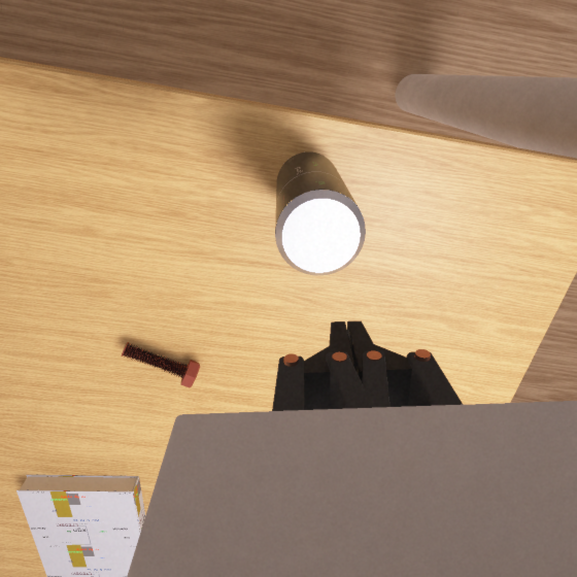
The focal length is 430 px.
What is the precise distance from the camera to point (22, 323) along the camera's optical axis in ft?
1.396

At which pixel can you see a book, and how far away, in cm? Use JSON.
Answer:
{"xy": [83, 522], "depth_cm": 52.8}

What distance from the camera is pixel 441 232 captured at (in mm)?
391

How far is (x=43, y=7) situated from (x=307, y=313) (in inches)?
42.55

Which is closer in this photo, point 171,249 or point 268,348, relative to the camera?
point 171,249

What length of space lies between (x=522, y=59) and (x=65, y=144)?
3.791ft

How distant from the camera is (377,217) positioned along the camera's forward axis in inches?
15.10

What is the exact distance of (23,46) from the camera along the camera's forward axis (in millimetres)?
1049

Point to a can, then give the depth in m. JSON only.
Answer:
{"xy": [316, 216], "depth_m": 0.243}

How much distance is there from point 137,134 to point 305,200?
0.611ft

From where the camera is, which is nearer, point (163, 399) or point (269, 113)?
point (269, 113)

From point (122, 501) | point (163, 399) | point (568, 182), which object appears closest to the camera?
point (568, 182)

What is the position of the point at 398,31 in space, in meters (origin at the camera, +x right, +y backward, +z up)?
(0.267, -1.049, 0.626)

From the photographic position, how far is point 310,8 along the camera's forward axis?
3.361 feet

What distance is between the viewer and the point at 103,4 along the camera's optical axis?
1013 mm

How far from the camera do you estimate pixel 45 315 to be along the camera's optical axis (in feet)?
1.385

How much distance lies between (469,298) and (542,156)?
0.140 metres

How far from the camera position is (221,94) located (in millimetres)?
1104

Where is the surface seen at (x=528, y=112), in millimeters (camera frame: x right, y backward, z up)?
(288, -518, 211)

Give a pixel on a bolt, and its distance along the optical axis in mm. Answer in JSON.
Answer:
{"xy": [165, 363], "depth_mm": 431}
